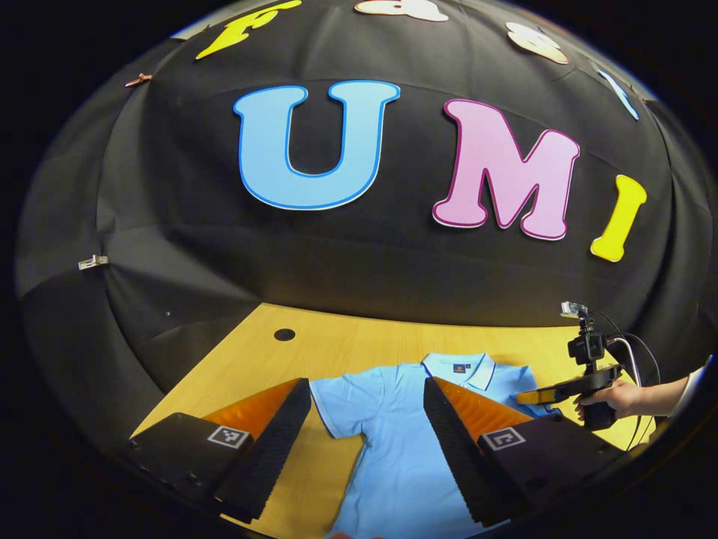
Query: Pick the farther one: the wooden table at pixel [341, 337] or the light blue polo shirt at pixel [401, 450].
Result: the wooden table
Query: Estimate the true distance between point [401, 137] and the wooden table at pixel [341, 337]. Roughly is fine.
Result: approximately 51 centimetres
Query: How much depth separates point [401, 137] from point [188, 242]? Roughly is fine.
Result: approximately 14 centimetres
Query: Work out which of point [238, 363] and point [235, 431] is closer to the camera.
Result: point [235, 431]
Query: Is distance camera to point [366, 257] smaller than 100 centimetres?
Result: yes
Query: Which is farther from the spot the photo was taken from, point [552, 233] or point [401, 404]?
Result: point [552, 233]
